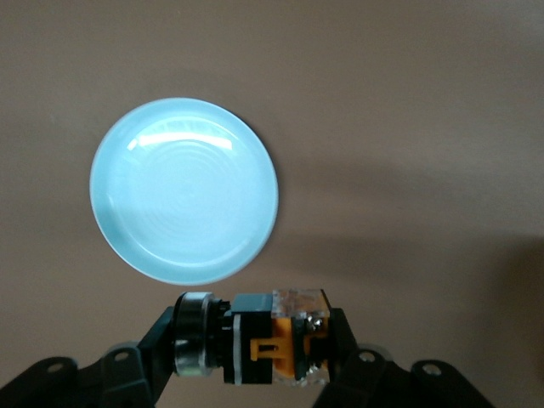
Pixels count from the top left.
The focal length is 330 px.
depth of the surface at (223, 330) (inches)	5
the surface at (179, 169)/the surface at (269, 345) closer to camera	surface at (269, 345)
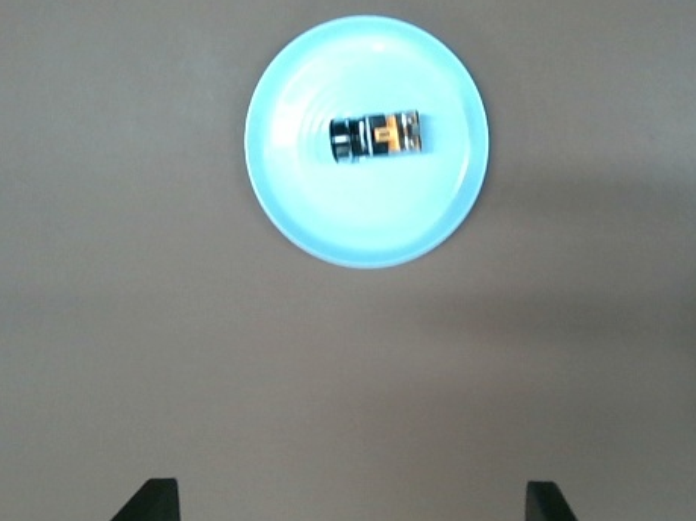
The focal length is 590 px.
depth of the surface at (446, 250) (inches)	19
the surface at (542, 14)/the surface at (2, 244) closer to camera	surface at (542, 14)
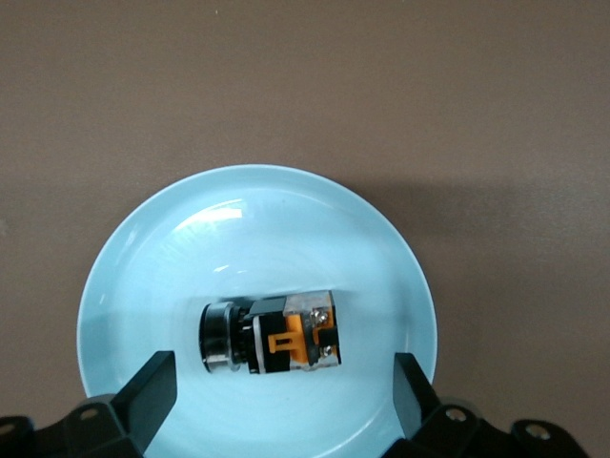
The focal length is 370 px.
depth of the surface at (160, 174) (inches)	8
